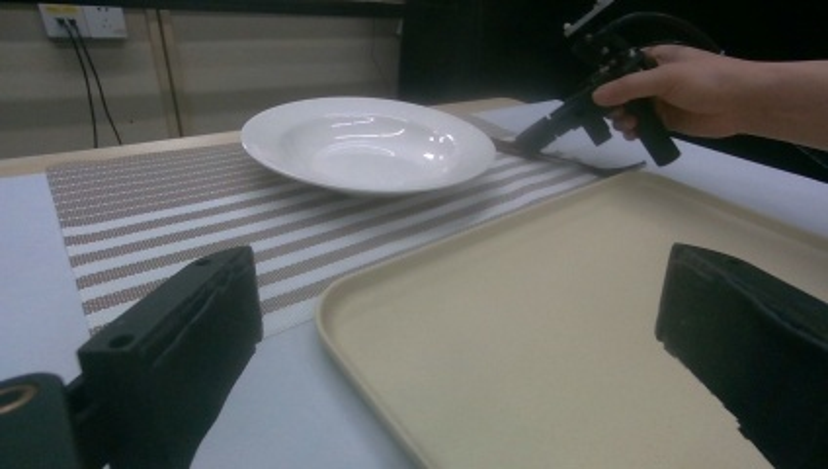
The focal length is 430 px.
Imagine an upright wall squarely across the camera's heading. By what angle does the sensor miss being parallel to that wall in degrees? 32°.
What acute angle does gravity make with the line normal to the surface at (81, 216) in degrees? 0°.
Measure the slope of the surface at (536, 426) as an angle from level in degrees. 0°.
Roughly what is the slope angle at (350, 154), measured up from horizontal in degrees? 5°.
